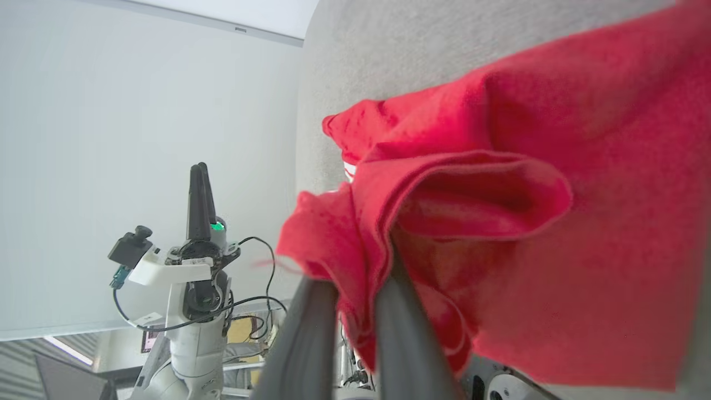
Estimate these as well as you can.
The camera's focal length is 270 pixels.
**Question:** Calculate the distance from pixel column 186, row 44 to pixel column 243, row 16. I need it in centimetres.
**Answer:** 20.6 centimetres

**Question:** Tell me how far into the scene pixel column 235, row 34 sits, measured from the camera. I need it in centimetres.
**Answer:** 95.9 centimetres

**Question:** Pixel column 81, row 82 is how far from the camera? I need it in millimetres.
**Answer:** 691 millimetres

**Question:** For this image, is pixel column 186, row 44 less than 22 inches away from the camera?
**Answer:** No

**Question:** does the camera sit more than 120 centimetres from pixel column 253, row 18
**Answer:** No

